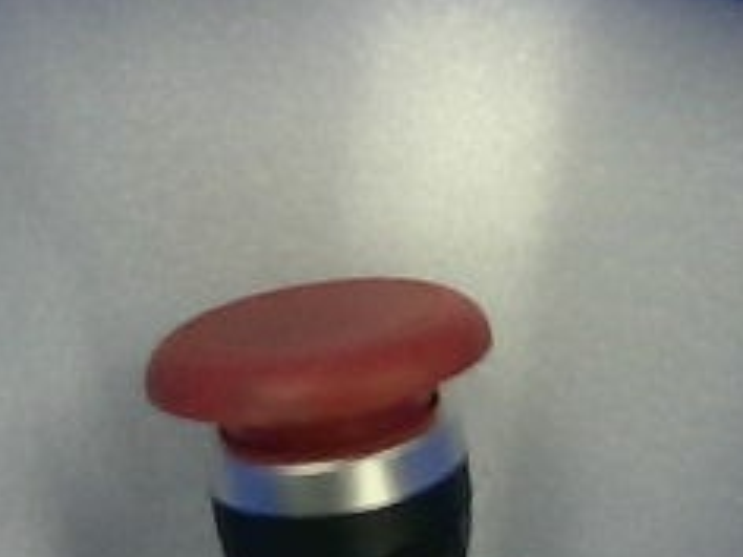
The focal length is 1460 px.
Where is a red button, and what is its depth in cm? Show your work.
Location: (332, 369)
Edges: (149, 387), (479, 357)
Size in the image = sqrt((479 - 149)^2 + (387 - 357)^2) = 331 px
True size: about 3.7 cm
Depth = focal length * true size / size in the image = 1460 * 3.7 / 331 = 16.3 cm
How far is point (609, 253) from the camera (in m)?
0.186
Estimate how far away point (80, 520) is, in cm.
18.7
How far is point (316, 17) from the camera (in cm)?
18.1
